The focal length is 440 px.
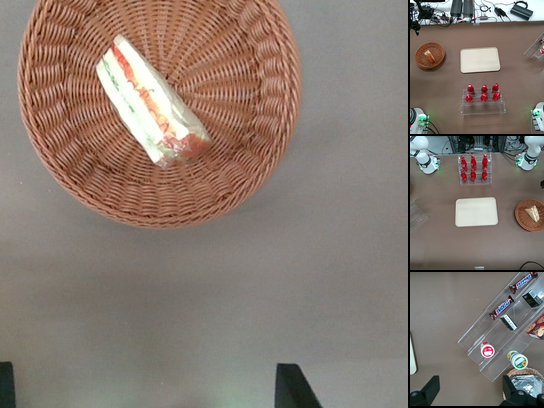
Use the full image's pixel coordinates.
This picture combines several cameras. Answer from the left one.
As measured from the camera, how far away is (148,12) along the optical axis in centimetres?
48.0

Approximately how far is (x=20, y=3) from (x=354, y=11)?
0.361 metres

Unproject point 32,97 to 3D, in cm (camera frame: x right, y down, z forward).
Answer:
(-18.3, -11.3, 47.0)

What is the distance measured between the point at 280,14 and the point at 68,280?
0.419m

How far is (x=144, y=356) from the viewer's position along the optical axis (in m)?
0.640

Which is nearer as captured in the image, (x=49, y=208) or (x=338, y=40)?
(x=338, y=40)

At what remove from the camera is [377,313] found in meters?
0.615

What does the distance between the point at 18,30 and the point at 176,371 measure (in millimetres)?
498

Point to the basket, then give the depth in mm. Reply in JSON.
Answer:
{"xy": [59, 142], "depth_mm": 500}

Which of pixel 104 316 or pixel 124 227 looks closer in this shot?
pixel 124 227

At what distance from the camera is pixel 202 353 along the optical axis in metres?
0.638

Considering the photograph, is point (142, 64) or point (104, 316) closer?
point (142, 64)

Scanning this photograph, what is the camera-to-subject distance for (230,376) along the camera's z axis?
2.136ft

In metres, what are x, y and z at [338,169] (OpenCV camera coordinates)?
(0.162, -0.041, 0.547)

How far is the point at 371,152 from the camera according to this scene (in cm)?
54.1

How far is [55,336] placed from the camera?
24.73 inches

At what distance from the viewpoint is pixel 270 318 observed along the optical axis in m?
0.617

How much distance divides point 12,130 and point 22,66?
10.1 centimetres
